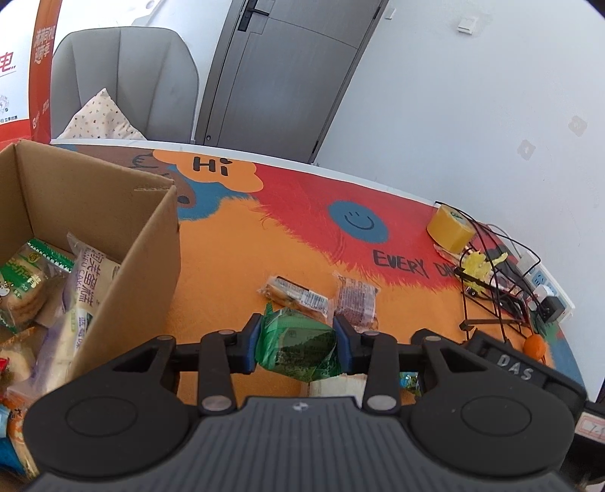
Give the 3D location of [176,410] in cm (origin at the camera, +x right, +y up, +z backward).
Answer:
(-2.9, -3.6, -5.4)

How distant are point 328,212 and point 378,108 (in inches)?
48.58

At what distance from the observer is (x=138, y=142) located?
34.5 cm

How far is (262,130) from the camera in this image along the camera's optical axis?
1764 mm

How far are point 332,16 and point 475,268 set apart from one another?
1.704m

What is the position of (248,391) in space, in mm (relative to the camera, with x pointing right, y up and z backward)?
(-35, -95, -177)

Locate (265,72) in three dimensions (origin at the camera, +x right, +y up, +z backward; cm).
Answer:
(-20.8, 111.3, -146.5)

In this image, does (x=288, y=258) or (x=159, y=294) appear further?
(x=288, y=258)

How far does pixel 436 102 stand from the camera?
92.9cm

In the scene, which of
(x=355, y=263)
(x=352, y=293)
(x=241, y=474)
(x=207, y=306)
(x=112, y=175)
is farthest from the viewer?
(x=355, y=263)

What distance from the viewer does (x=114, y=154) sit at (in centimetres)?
30.8

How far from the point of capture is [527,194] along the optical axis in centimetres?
59.2

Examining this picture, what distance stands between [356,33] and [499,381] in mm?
1946

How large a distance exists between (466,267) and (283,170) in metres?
0.323

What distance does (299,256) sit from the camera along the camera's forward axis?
0.963ft

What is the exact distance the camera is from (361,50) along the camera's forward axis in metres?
1.434

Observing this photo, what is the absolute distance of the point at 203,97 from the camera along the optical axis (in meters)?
1.491

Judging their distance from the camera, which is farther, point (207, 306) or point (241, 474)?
point (207, 306)

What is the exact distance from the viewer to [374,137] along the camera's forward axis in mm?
1338

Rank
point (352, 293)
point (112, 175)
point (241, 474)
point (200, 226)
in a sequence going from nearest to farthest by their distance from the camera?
1. point (241, 474)
2. point (112, 175)
3. point (352, 293)
4. point (200, 226)

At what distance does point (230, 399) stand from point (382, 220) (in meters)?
0.393

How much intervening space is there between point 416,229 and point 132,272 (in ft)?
1.418

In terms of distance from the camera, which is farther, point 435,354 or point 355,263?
point 355,263
